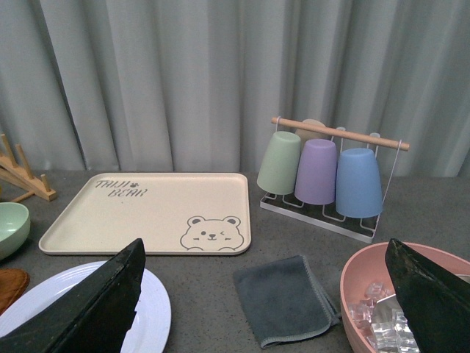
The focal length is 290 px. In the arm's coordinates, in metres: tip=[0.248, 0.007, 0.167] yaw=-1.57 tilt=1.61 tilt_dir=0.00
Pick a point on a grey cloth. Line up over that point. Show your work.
Grey cloth: pixel (283, 297)
Where the gripper would land: below the picture
Offset right in the picture ~ 0.056 m
Offset up in the picture ~ 0.219 m
Picture right, in the arm's axes = (cos(yaw), sin(yaw)) = (cos(-1.57), sin(-1.57)) = (0.001, -1.000)
Picture up, in the arm's axes = (-sin(yaw), cos(yaw)) = (1.000, 0.001)
Move = offset right * picture right + offset up * picture up = 0.056 * (0.001, -1.000) + 0.219 * (1.000, 0.001) = (0.219, -0.056) m
New position = tip + move = (0.248, 0.007) + (0.219, -0.056) = (0.467, -0.049) m
Length of the move = sqrt(0.219**2 + (-0.056)**2) = 0.226 m
Lined up before moving (within 0.02 m)? 0.226 >= 0.02, so no
